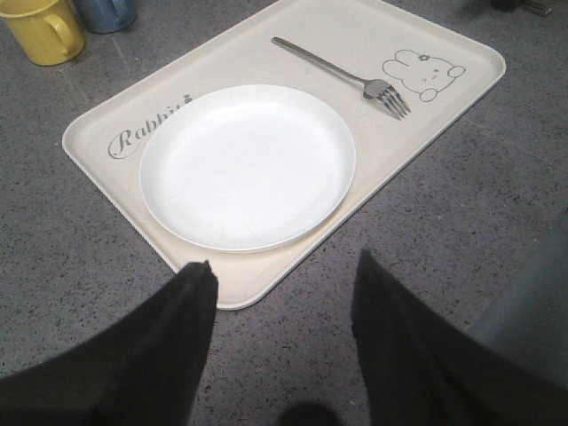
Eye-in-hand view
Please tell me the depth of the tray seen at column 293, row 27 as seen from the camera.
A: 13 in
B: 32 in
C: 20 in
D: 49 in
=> C
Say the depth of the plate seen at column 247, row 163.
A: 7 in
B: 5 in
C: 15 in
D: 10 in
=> C
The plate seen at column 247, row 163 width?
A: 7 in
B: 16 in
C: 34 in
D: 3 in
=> A
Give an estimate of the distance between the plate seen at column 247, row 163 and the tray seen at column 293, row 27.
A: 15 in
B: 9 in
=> B
